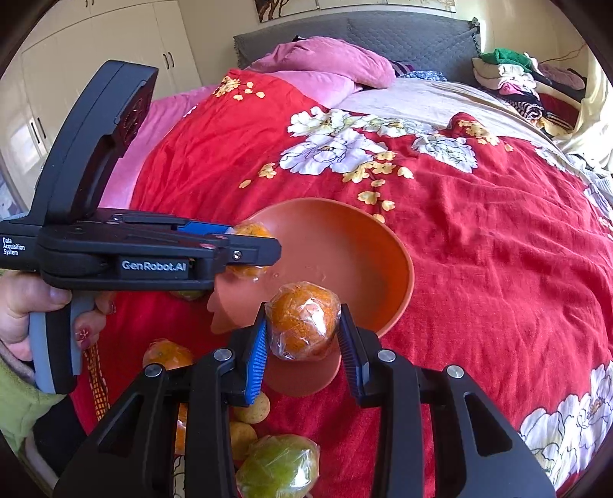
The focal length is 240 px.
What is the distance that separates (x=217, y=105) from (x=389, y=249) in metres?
0.38

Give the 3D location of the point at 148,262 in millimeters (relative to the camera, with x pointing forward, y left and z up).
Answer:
(76, 59, -4)

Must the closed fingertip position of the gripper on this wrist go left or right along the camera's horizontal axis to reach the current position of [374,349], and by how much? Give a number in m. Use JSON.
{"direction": "right", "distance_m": 0.025}

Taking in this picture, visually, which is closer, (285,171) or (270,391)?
(270,391)

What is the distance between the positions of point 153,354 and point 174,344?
0.02 metres

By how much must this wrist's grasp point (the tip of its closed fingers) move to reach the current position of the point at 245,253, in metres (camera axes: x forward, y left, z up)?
(0.006, 0.035, 0.036)

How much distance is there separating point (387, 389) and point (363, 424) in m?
0.07

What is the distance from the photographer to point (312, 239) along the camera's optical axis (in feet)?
0.67

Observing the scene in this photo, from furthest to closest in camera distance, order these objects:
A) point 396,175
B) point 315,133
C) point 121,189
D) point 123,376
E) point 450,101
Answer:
point 450,101 > point 315,133 > point 121,189 > point 396,175 > point 123,376

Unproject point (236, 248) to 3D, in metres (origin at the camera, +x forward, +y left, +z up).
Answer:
(0.128, 0.037, 0.002)

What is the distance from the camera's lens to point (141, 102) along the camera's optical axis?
81mm

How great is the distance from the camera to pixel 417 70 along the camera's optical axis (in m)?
1.13

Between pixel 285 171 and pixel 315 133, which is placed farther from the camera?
pixel 315 133

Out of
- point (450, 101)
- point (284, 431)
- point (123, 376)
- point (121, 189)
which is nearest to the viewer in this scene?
point (284, 431)

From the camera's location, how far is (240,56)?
155.7 centimetres

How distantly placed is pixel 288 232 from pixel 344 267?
62mm

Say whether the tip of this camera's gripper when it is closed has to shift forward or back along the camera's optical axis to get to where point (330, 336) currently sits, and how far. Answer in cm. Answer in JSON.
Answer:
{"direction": "back", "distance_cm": 3.0}

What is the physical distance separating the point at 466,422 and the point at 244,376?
7.0cm

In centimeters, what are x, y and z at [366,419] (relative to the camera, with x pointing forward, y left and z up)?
(10.1, -3.5, -9.1)

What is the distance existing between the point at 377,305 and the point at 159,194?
35.6 cm

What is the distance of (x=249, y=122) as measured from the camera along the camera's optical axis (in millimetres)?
372

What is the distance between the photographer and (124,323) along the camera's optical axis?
17.1 centimetres

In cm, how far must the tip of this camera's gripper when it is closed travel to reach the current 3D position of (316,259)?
7.0

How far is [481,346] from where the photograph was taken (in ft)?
0.34

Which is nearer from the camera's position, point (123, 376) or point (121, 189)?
point (123, 376)

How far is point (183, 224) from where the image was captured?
0.522 ft

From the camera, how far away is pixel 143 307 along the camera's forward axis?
18.4 centimetres
